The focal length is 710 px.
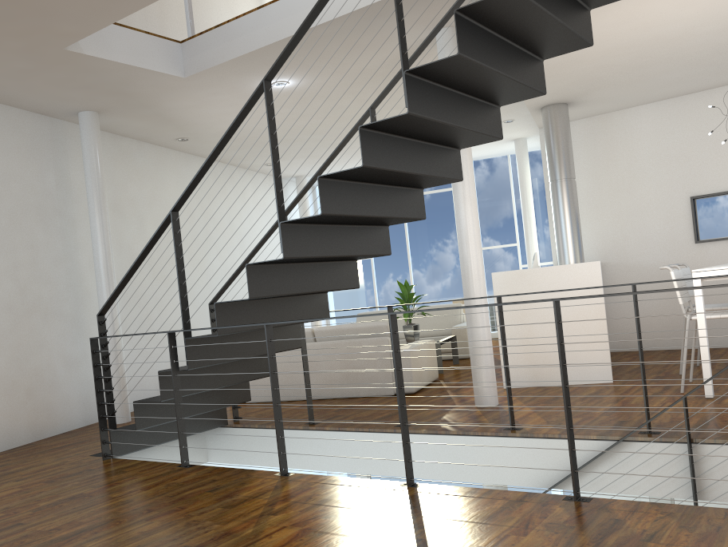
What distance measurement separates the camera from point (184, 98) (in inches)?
212

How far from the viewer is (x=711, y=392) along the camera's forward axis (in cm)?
396

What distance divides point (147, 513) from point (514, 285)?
310cm

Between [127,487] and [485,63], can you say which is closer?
[485,63]

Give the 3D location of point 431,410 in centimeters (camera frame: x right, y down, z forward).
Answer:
(43, 88, 452)

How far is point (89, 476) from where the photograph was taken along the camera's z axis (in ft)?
12.0

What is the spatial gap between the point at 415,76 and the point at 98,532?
7.17 feet

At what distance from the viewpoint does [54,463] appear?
4084 mm

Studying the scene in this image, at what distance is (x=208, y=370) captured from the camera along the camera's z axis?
4090mm

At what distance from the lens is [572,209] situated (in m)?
5.95

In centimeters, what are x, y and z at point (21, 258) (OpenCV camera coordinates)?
(-245, -11, 503)

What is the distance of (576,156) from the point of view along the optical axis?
6747 millimetres

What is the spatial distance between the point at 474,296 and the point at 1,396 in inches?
127

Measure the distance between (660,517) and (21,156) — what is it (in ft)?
15.7

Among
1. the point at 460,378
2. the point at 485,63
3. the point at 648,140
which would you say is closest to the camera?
the point at 485,63

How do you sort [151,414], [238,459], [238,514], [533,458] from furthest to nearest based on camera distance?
[238,459] → [151,414] → [533,458] → [238,514]

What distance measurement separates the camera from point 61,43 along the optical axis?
13.4 feet

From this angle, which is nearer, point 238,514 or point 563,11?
point 238,514

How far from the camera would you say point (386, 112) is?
6.47 metres

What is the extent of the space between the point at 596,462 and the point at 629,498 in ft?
3.21

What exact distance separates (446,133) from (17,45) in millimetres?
2542

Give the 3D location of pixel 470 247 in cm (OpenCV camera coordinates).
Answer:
(67, -16, 447)

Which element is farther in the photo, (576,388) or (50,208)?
(50,208)
